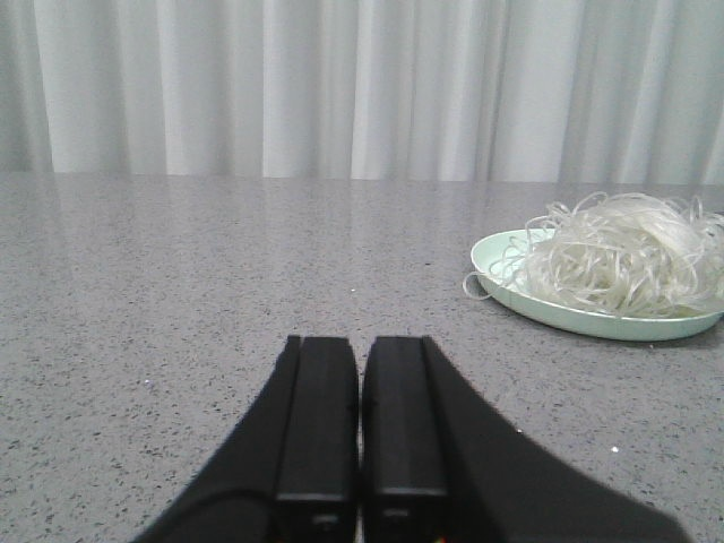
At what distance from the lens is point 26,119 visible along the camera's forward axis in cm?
77.3

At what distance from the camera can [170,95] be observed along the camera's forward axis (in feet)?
2.454

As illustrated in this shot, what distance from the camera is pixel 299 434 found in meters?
0.082

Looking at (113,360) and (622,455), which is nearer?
(622,455)

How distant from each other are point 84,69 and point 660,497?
785mm

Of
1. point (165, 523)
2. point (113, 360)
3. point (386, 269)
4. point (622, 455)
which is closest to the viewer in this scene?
point (165, 523)

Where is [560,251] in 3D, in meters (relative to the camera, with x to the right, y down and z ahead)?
(0.129, 0.003, 0.364)

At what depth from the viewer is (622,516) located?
6.3cm

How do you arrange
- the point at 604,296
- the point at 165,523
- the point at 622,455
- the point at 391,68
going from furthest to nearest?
1. the point at 391,68
2. the point at 604,296
3. the point at 622,455
4. the point at 165,523

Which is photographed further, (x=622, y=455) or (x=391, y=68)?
(x=391, y=68)

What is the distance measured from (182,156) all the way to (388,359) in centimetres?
73.4

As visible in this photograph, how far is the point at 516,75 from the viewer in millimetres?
788

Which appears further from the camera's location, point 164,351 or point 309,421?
point 164,351

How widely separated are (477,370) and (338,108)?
54.7 centimetres

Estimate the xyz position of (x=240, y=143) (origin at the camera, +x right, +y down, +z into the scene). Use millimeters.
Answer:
(-175, -148, 794)

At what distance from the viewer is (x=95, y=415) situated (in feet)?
0.889

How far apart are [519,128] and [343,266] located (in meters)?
0.456

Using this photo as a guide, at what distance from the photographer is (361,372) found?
12.03 inches

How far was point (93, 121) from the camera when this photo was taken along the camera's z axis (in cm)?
76.7

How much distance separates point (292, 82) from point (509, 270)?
0.451 m

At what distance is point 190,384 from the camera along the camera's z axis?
0.298 m

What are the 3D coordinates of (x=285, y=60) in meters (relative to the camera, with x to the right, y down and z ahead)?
(-0.104, -0.249, 0.747)

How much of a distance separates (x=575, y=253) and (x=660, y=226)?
5.7cm
